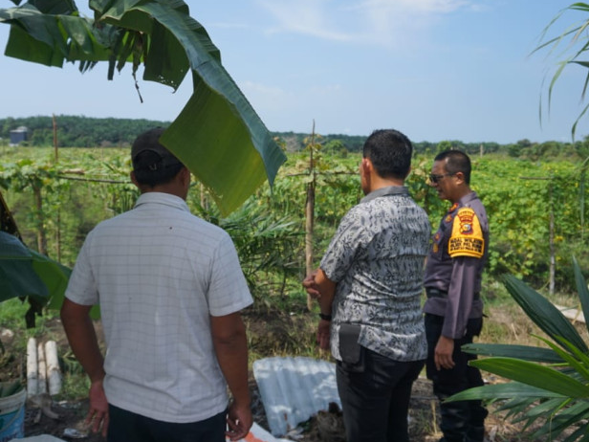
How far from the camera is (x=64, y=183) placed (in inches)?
284

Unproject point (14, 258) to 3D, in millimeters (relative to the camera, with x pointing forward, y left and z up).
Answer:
(2400, 1146, -154)

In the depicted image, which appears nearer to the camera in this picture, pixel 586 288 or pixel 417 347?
pixel 586 288

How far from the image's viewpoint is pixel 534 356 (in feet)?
6.63

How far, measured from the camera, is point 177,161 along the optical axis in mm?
2090

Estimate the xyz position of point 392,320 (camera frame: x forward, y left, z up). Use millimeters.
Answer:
(2669, -436, -440)

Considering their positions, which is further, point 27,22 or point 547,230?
point 547,230

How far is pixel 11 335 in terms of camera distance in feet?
18.7

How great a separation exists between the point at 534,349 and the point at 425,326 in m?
1.60

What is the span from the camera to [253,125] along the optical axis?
58.8 inches

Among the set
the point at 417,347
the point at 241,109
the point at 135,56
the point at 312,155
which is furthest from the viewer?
the point at 312,155

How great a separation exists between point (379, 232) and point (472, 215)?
93 cm

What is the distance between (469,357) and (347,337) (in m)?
1.14

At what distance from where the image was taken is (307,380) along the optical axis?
4.50 meters

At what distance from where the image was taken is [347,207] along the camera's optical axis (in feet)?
27.4

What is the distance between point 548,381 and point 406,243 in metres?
1.11

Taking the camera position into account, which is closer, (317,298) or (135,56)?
(135,56)

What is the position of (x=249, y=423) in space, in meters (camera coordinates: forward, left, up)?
(2.29, 0.17, -0.77)

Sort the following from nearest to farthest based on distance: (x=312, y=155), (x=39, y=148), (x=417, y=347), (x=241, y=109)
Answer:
(x=241, y=109) < (x=417, y=347) < (x=312, y=155) < (x=39, y=148)

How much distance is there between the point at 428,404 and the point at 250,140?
11.6 ft

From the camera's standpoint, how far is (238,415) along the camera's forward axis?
2272 mm

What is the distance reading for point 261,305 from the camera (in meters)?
6.24

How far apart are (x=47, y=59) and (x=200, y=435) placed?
2627mm
